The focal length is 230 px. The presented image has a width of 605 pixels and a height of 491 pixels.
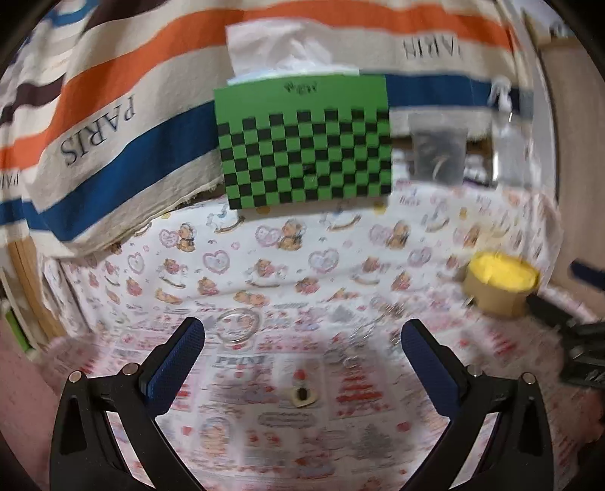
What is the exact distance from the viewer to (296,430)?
0.14 meters

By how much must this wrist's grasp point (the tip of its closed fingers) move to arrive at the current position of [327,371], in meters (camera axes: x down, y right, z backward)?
(0.078, 0.025, -0.068)

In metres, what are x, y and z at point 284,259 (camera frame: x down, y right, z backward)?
(0.009, -0.019, -0.279)

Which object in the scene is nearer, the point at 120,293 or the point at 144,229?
the point at 144,229

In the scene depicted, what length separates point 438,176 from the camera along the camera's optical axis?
26.6 centimetres

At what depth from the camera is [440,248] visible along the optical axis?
0.923ft

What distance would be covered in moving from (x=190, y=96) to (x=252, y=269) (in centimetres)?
23.3

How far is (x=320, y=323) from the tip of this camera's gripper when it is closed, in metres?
0.15

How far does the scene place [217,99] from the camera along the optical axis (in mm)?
182

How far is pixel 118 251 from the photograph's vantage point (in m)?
0.27

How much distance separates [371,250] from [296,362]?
15.9 centimetres

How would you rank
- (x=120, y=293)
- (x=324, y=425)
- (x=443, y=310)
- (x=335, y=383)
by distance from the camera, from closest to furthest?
(x=324, y=425) → (x=335, y=383) → (x=443, y=310) → (x=120, y=293)

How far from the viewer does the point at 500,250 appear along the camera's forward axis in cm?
27.8

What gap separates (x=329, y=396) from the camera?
0.564ft

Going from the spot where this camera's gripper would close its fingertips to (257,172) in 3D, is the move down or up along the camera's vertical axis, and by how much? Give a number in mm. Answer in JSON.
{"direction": "up", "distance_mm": 114}

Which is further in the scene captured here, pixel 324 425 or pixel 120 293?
pixel 120 293

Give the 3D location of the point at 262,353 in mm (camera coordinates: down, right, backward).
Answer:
(106, -40, -224)

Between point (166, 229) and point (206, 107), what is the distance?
165 millimetres

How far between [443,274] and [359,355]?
189 millimetres

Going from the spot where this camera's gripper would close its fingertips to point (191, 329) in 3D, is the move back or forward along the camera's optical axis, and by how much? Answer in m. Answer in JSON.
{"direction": "back", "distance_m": 0.038}

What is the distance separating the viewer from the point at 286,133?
0.664ft

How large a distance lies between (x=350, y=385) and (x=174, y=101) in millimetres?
358

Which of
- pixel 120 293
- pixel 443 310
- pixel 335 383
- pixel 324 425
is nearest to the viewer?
pixel 324 425

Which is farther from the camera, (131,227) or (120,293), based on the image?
(120,293)

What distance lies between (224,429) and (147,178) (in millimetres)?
281

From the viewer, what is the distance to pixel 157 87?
0.18 metres

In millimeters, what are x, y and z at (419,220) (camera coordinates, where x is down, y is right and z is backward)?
(-40, 150, -266)
